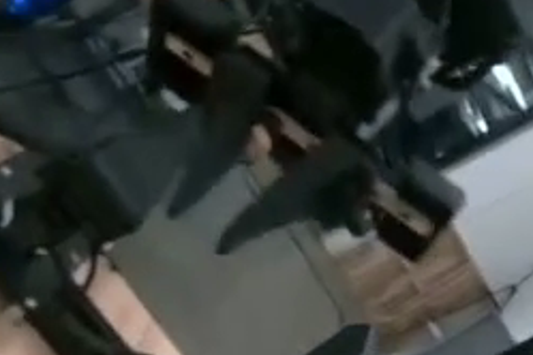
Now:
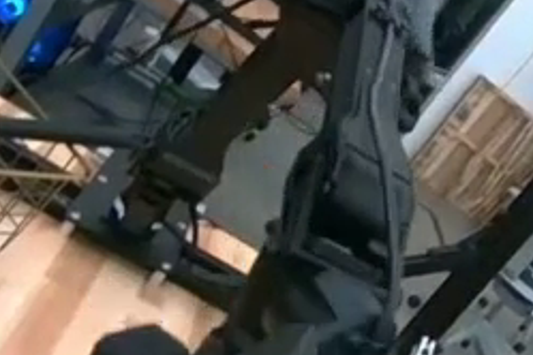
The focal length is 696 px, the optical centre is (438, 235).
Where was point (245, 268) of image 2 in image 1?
[126, 335]
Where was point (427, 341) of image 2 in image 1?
out of view
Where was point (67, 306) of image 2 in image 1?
out of view
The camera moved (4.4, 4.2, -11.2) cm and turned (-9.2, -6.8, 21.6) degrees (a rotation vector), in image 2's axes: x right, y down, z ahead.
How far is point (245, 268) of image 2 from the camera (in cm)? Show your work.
Same point in image 1: (126, 335)
Lens distortion: small
Corrected for the turn = (126, 335) rotated by (9.2, 6.8, -21.6) degrees = (258, 309)
Shift in y = 309 − 268 = 41 px
Pixels from centre = 309 − 235 = 74 px
Depth = (focal length × move down − pixels from centre × move ahead) / shift = (696 × 4.2 − 74 × (-11.2)) / 41 = (2923.2 − (-828.8)) / 41 = 3752 / 41 = 91.5 cm
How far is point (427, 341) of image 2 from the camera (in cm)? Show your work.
Same point in image 1: out of view, so can't triangulate
Depth by eye ≈ 88.5 cm
